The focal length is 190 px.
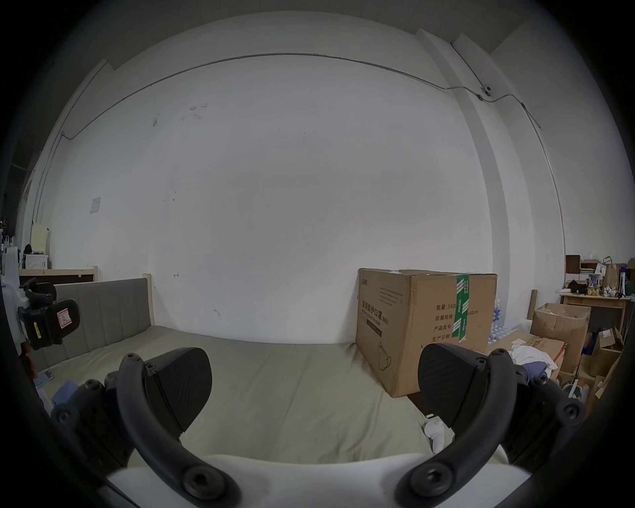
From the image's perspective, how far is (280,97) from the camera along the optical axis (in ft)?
3.89

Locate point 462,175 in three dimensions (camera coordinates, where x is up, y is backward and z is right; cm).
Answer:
(71.7, -127.6, 131.0)

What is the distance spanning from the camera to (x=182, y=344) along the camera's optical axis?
2.767 feet

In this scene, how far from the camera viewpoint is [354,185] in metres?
1.20

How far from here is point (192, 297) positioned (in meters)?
1.09

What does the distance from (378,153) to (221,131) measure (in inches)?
48.51

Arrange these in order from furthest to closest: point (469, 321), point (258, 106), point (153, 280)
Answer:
1. point (258, 106)
2. point (153, 280)
3. point (469, 321)

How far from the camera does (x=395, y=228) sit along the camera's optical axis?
1.21 metres

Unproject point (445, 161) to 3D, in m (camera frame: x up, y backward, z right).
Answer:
(0.815, -1.264, 1.119)

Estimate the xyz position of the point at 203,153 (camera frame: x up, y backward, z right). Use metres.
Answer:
(0.767, -1.129, -0.872)

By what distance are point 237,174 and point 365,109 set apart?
1160 millimetres

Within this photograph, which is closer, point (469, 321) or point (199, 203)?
point (469, 321)

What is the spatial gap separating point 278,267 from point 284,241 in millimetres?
166

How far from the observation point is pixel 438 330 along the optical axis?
58.0cm

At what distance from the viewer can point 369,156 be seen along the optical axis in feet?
3.98

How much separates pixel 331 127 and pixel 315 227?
0.79 m

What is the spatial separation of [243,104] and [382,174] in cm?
128.7

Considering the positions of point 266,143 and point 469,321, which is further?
point 266,143

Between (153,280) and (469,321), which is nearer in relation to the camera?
(469,321)

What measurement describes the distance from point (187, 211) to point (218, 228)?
29.9cm

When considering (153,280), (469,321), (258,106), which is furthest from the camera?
(258,106)

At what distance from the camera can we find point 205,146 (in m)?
1.13

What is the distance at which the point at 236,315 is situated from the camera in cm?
110.9
